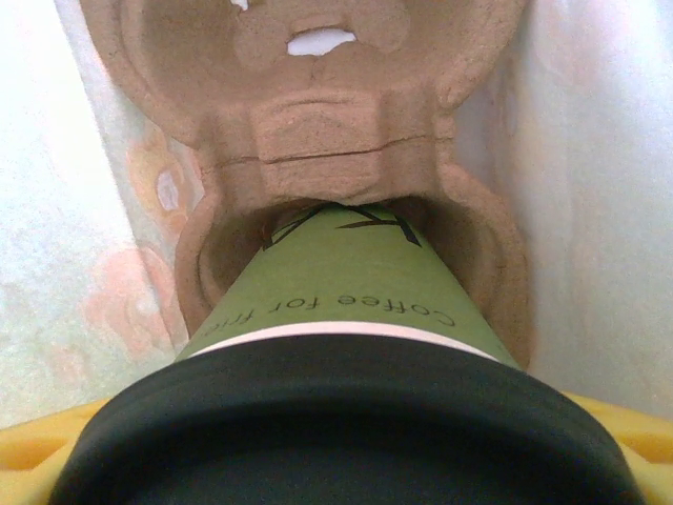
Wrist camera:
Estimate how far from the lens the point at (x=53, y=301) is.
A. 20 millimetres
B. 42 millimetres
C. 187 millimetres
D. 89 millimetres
C
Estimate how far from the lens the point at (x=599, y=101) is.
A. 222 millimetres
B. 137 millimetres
B
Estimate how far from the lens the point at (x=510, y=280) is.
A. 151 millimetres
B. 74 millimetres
A
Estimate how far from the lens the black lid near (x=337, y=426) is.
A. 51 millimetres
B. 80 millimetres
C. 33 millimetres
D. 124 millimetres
A
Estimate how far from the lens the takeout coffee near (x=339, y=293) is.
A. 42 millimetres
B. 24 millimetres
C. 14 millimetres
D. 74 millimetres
D
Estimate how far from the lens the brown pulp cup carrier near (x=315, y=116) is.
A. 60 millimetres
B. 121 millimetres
B
